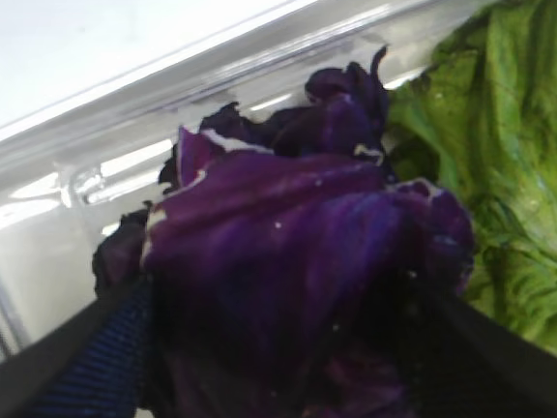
pixel (264, 292) depth from viewpoint - 10.6 cm
cabbage position in the image - (289, 276)
pixel (423, 289) distance to camera - 10.4 cm
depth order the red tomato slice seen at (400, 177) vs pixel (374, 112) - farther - not found
